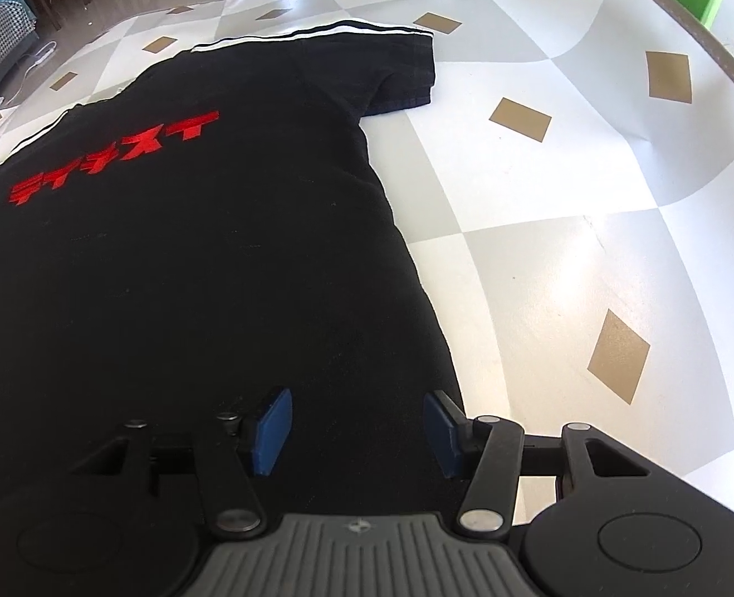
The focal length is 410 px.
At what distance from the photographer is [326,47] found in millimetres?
333

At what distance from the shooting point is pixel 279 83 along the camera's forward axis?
1.030ft

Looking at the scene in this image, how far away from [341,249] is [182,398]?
0.117 m

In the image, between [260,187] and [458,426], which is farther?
[260,187]

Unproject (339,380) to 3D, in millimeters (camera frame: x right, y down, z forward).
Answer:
(-13, 39, 196)

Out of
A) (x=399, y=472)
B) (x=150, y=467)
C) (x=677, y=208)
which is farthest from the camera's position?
(x=677, y=208)

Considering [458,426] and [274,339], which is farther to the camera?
[274,339]

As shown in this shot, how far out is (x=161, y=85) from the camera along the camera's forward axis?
32.8 centimetres

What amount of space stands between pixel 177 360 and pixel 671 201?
36.3 cm

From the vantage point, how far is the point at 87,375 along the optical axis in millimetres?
201

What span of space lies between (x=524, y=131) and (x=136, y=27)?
67.2 cm

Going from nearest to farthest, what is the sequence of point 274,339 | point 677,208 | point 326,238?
point 274,339 < point 326,238 < point 677,208

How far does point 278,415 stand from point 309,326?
9.7 centimetres

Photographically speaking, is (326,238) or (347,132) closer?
(326,238)

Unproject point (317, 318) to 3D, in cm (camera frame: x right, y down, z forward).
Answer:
(-2.5, 1.0, 21.0)

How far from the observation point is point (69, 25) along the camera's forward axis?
140.0 cm

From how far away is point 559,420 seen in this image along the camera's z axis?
0.689 ft

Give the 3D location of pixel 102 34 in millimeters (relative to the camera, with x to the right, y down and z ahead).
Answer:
(-491, -498, 541)

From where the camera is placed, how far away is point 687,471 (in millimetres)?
192

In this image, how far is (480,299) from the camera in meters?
0.219

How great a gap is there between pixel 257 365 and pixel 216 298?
0.157 feet

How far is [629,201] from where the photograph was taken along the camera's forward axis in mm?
257

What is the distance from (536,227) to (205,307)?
202 mm
